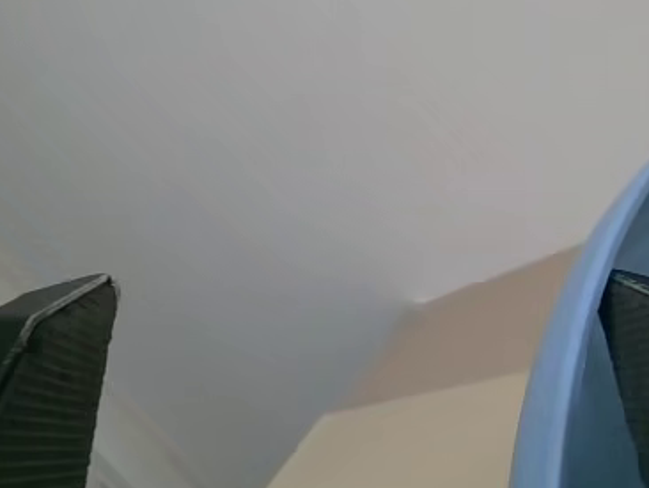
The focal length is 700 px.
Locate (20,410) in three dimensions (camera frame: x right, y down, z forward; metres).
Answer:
(-0.030, 0.016, 0.067)

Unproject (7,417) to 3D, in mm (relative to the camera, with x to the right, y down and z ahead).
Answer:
(-30, 16, 64)

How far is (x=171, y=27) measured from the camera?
78.8cm

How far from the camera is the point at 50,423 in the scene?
2.92 inches

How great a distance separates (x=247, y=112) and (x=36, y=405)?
0.755 m

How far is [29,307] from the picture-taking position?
0.078 m

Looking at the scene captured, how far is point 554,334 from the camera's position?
98 millimetres

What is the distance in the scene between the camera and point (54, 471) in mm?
75

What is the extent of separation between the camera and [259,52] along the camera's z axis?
755mm

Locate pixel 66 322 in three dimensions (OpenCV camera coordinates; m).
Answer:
(-0.031, 0.009, 0.081)

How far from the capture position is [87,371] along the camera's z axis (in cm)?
8.8

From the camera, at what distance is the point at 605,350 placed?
10.8cm

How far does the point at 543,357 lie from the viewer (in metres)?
0.096
